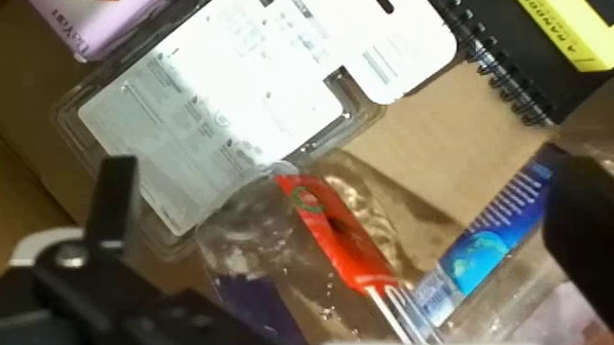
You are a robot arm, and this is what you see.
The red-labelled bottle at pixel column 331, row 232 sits 349 mm from the camera.
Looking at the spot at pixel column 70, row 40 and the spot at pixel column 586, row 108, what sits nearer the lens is the spot at pixel column 70, row 40.
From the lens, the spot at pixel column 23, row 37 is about 367 mm away.
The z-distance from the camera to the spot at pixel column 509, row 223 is 337 mm.
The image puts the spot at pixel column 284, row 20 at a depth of 345 mm.
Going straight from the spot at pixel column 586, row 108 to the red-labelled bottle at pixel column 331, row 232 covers 131 mm.
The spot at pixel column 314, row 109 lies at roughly 354 mm from the camera.
